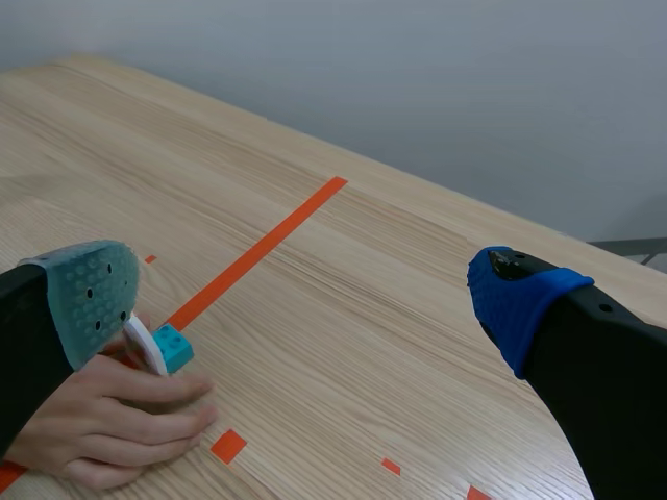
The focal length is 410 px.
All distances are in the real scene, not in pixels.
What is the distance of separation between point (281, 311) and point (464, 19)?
75.6 centimetres

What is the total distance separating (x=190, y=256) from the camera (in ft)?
1.408

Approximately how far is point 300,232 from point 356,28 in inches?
22.26

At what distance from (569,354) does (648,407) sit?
17mm

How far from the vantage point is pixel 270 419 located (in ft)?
1.041

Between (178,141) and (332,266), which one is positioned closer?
(332,266)

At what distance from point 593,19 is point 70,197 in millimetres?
1022

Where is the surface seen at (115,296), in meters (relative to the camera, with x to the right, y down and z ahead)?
(-0.057, 0.012, 0.103)

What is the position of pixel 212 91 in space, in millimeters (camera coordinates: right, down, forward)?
(-280, -343, 887)

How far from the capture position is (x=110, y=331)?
103mm

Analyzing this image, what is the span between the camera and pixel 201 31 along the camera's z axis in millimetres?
787

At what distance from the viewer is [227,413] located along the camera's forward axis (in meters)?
0.319

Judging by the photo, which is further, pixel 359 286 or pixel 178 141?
pixel 178 141

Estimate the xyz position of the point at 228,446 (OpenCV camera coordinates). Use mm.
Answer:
(-83, 148, 302)

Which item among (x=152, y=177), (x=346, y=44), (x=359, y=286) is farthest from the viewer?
(x=346, y=44)

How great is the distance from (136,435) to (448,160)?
999 millimetres

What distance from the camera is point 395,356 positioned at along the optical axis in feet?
1.183

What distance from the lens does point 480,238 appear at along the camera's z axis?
467mm

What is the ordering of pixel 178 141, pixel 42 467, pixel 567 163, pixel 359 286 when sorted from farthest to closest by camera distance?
pixel 567 163 → pixel 178 141 → pixel 359 286 → pixel 42 467

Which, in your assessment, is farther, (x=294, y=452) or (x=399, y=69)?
(x=399, y=69)

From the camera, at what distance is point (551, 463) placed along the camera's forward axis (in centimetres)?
30.5

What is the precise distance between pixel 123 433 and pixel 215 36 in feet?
2.508

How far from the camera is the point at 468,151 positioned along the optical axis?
108.0 centimetres
